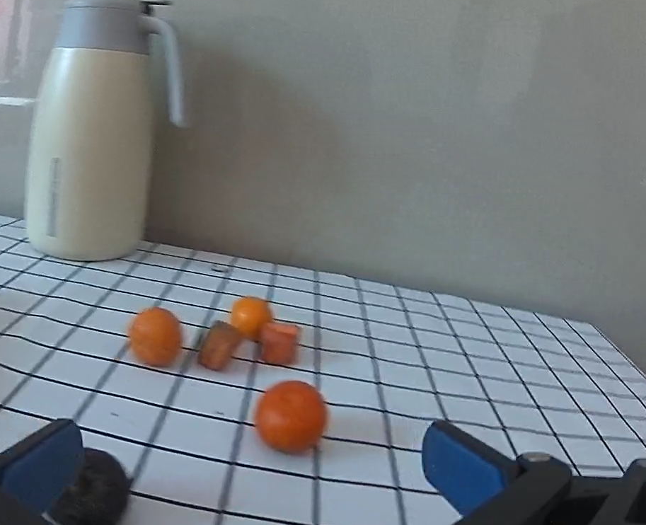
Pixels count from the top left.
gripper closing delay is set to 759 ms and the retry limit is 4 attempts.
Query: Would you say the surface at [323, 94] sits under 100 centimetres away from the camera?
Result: Yes.
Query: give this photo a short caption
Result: robot gripper facing a tabletop scene
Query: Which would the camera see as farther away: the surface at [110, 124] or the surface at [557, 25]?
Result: The surface at [557, 25], by depth.
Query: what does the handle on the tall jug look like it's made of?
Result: it looks like smooth light grey plastic.
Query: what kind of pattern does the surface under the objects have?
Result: it's white with a grid of dark lines running across it.
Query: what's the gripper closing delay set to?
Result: the gripper closing delay is set to 759 ms.
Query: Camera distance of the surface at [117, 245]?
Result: Maybe 52.6 centimetres.
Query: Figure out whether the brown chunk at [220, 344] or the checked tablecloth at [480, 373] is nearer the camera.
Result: The brown chunk, by the look of it.
